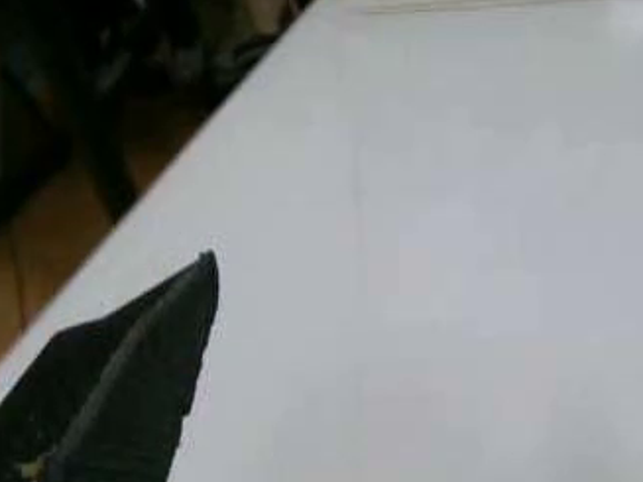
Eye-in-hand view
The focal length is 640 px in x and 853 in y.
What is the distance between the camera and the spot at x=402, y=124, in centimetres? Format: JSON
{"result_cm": 39.8}
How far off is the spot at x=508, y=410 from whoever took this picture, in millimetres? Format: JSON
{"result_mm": 247}
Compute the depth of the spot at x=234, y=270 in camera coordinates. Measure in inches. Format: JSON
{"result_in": 14.0}
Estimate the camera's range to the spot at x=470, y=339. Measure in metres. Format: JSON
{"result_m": 0.275}
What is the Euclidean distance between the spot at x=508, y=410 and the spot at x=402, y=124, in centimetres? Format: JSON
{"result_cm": 18.6}
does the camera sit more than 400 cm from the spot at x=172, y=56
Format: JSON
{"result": false}
